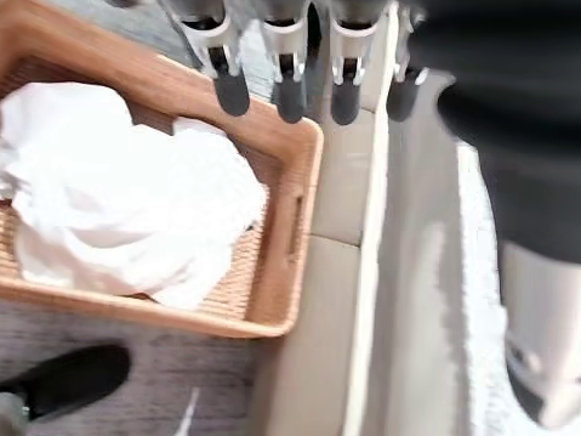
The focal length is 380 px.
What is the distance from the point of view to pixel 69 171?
44.2cm

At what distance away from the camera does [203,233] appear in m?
0.483

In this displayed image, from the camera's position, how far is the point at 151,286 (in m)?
0.461

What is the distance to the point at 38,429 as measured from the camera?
0.527 metres

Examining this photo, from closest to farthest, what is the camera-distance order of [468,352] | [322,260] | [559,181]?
[559,181], [468,352], [322,260]

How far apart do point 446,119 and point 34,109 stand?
0.503 m

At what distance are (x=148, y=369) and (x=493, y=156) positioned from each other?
0.624 metres

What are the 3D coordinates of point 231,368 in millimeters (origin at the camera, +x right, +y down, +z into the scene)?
(-95, 246, 625)

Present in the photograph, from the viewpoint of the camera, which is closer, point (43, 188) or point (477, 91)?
point (477, 91)

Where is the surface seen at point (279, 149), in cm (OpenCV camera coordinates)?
(-1.4, -9.8, 56.1)

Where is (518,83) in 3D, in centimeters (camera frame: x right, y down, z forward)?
(3.7, -2.2, 5.9)

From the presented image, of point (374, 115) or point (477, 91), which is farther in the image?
point (374, 115)

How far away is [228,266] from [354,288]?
7.01 inches

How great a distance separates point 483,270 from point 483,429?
0.153 meters

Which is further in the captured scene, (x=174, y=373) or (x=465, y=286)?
(x=174, y=373)

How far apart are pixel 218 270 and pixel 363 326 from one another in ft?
0.649

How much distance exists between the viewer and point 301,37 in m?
0.151

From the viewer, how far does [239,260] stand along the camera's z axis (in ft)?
1.881

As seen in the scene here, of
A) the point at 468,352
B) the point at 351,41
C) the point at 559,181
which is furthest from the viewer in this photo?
the point at 468,352

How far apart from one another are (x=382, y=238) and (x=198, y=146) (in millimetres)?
273

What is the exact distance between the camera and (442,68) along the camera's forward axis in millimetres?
71

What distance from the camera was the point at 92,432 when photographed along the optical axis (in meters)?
0.546

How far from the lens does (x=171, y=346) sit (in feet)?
2.009
